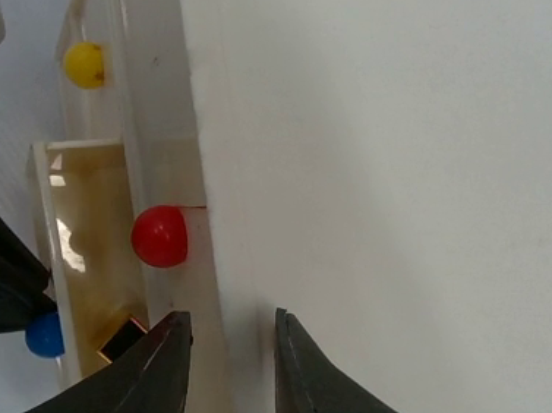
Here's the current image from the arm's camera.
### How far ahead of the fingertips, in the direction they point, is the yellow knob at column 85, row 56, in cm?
12.9 cm

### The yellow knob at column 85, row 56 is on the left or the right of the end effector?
left

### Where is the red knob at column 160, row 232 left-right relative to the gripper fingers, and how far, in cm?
left 2.1 cm

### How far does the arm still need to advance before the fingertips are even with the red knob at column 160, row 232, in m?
0.029 m

